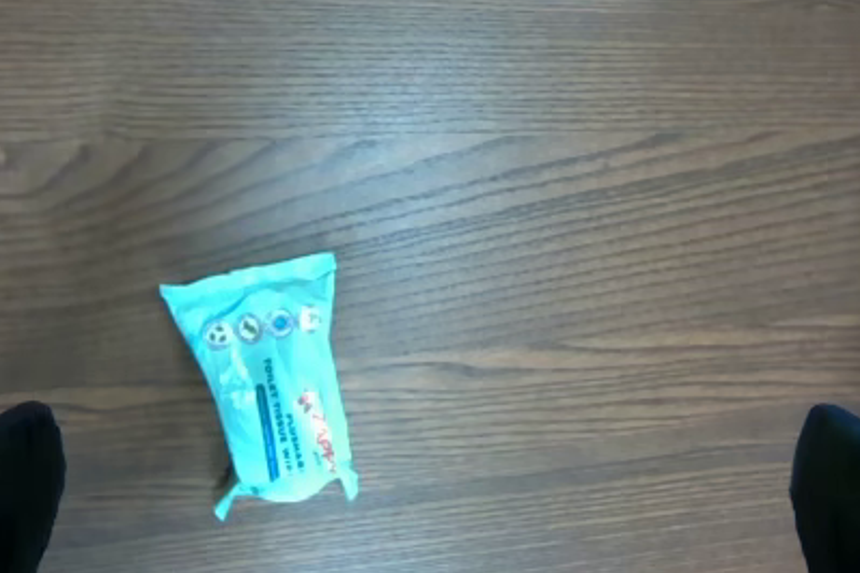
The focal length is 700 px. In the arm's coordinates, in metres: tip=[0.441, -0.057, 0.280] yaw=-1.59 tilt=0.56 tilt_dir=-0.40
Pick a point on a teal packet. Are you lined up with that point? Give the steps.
Teal packet: at (253, 313)
Going straight down, the gripper lands at: (295, 291)
Offset right in the picture: about -0.021 m
Offset up in the picture: about -0.010 m
Picture right, in the arm's axes = (cos(yaw), sin(yaw)) = (cos(-1.59), sin(-1.59)) = (-0.019, -1.000)
Picture up, in the arm's axes = (-sin(yaw), cos(yaw)) = (1.000, -0.019)
Move = offset right * picture right + offset up * picture up = -0.021 * (-0.019, -1.000) + (-0.010) * (1.000, -0.019) = (-0.010, 0.021) m
Goal = tip + move = (0.441, -0.057) + (-0.010, 0.021) = (0.431, -0.036) m
Length of the move = sqrt((-0.010)^2 + 0.021^2) = 0.023 m
Lined up (within 0.02 m)? 0.023 >= 0.02, so no
